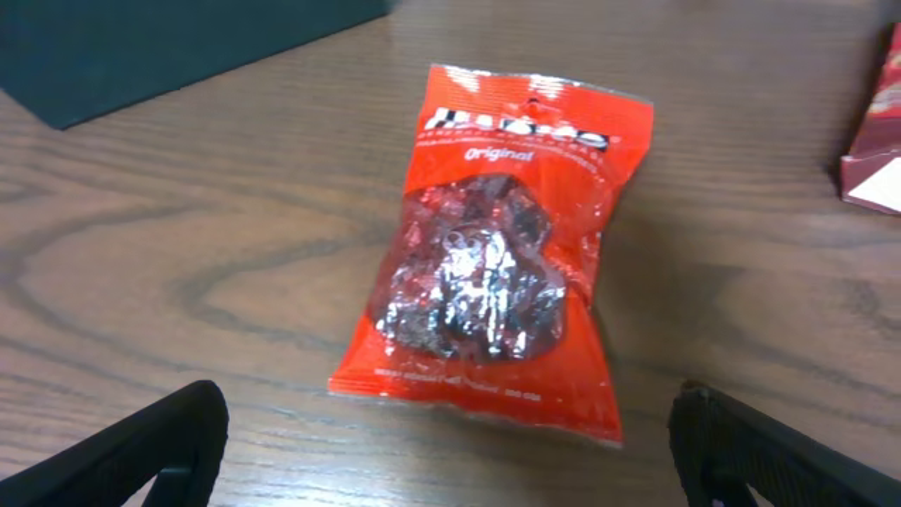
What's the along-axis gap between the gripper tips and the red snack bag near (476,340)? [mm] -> roughly 71 mm
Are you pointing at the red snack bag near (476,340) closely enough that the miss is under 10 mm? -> no
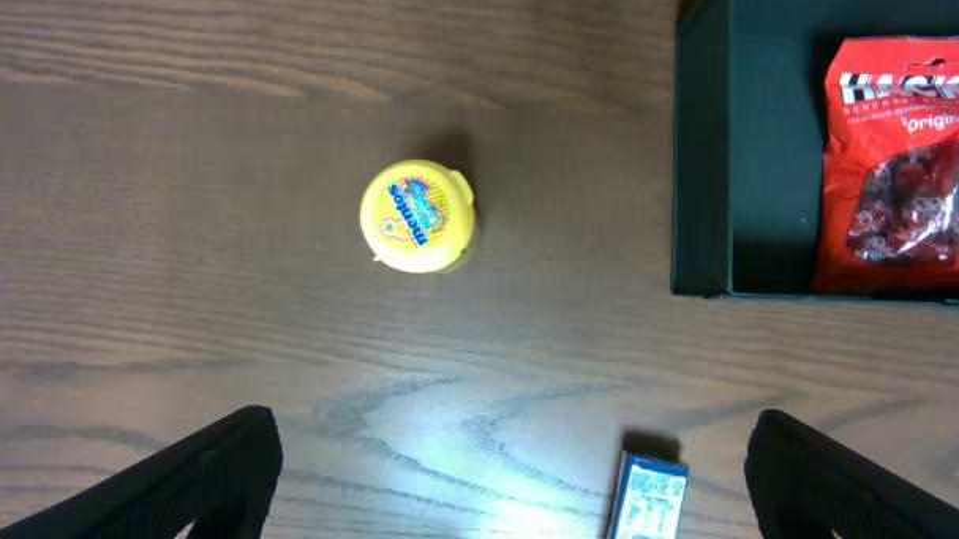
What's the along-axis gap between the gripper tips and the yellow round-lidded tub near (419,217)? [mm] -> roughly 161 mm
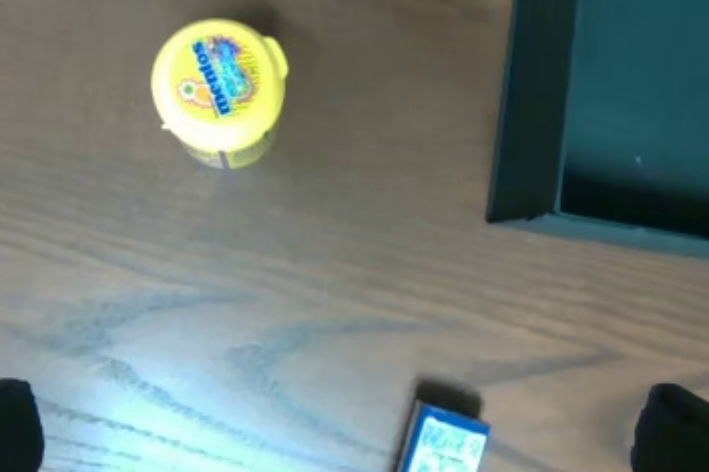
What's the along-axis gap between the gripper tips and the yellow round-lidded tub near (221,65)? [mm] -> roughly 197 mm
